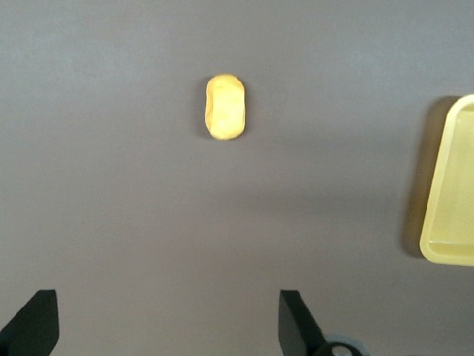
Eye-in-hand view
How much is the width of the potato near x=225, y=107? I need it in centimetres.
5.7 cm
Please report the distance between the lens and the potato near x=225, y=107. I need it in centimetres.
52.6 cm
